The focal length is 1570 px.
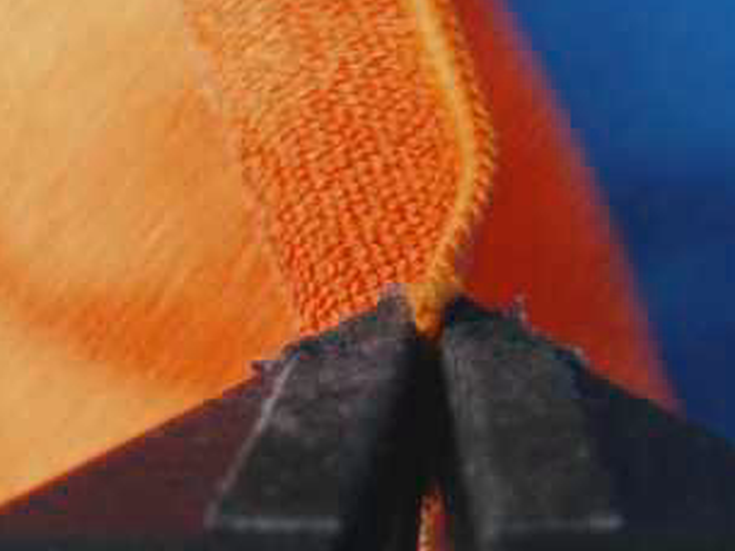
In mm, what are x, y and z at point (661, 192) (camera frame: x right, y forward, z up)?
(52, 276, 15)

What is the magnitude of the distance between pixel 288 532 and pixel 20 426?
8.80 inches

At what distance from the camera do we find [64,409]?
299 mm

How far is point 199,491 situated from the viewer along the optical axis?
0.09 meters

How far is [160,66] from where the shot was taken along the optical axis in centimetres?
30.0

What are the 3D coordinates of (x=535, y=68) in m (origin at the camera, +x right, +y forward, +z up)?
(0.031, 0.288, 0.038)

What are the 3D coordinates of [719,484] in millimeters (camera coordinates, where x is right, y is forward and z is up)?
(21, 92, -12)

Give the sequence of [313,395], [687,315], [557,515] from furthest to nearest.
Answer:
[687,315] → [313,395] → [557,515]

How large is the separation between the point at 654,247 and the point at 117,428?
104 millimetres

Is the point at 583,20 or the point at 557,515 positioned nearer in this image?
the point at 557,515

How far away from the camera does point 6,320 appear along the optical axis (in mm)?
307

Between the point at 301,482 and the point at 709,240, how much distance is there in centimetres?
18.8

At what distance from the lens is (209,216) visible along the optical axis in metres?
0.29

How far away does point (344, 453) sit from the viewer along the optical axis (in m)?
0.10

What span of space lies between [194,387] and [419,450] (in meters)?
0.15

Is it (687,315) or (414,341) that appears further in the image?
(687,315)

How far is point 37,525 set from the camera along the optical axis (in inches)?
3.46

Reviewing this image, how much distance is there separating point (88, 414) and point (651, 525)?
0.22m

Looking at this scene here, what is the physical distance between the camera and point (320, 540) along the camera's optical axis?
0.289 feet

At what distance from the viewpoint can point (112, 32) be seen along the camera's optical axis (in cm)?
30.5

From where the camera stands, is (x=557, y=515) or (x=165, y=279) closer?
(x=557, y=515)

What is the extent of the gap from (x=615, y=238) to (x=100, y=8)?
11.0 cm

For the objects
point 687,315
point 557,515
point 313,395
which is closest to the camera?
point 557,515
